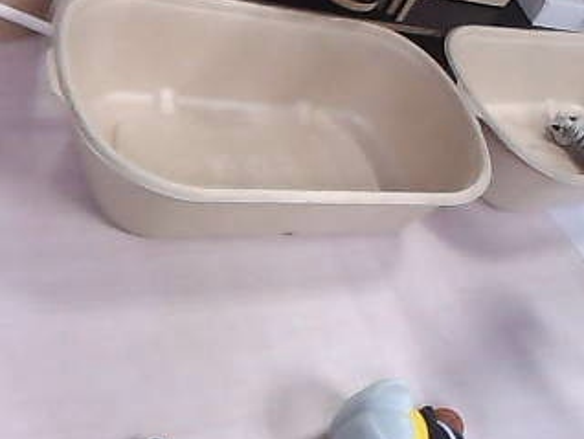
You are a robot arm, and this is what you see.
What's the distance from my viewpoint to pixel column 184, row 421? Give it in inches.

11.5 in.

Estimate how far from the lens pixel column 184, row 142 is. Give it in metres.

0.374 m.

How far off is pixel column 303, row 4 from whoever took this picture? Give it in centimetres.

38.9 cm.

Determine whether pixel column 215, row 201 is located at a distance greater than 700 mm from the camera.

No.

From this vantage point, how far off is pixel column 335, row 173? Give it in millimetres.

399 mm.

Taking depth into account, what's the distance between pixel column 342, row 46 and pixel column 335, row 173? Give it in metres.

0.062 m.

